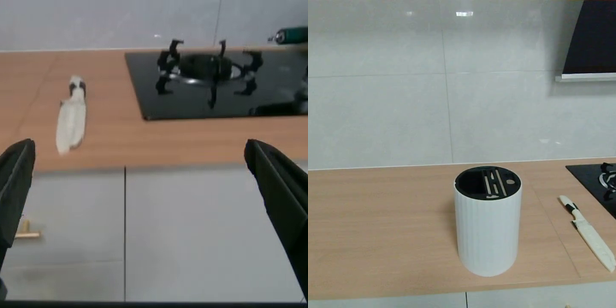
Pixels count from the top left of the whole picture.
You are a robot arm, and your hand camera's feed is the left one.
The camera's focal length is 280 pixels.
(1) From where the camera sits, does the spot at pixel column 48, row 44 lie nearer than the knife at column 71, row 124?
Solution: no
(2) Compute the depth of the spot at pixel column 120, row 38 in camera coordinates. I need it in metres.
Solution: 0.833 metres
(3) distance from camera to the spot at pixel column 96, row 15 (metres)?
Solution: 0.784 metres
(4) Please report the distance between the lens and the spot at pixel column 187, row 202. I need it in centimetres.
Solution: 47.6 centimetres
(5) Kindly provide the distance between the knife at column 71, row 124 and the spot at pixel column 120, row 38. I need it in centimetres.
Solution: 57.3 centimetres
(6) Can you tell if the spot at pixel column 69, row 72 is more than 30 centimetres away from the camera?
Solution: yes
